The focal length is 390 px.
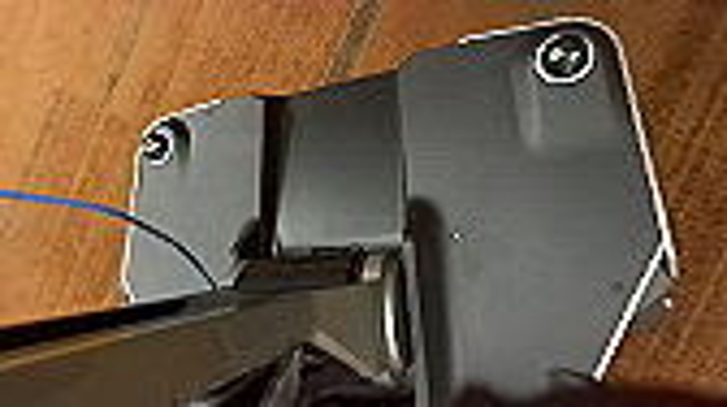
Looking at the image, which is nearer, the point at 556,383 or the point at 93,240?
the point at 556,383

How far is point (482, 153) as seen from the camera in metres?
0.404

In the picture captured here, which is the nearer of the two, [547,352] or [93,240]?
[547,352]

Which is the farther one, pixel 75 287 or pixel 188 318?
pixel 75 287

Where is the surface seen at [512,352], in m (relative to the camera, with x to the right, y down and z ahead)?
(0.138, 0.137, 0.358)

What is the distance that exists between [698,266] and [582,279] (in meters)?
0.351

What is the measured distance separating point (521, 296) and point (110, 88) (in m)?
1.080

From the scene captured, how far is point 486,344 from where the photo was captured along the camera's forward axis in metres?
0.364

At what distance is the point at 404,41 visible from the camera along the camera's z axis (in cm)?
73.9

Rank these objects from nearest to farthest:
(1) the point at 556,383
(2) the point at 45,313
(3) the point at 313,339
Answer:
(3) the point at 313,339
(1) the point at 556,383
(2) the point at 45,313

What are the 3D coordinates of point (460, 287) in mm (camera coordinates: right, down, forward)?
(96, 82, 380)

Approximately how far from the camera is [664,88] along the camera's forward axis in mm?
592

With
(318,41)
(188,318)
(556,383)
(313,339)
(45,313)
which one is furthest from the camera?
(45,313)

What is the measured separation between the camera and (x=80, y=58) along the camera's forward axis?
1.049m

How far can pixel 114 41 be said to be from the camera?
3.329 ft

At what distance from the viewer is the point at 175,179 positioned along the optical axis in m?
0.558

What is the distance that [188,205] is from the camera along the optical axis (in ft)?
1.775

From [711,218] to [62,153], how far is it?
1.376 meters

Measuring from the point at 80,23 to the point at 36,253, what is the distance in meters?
0.632

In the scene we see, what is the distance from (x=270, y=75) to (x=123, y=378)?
77.7cm

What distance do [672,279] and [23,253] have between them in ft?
4.485

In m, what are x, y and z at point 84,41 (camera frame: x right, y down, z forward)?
(-0.752, -0.440, 1.054)

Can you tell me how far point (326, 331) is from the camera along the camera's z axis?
26.8 centimetres
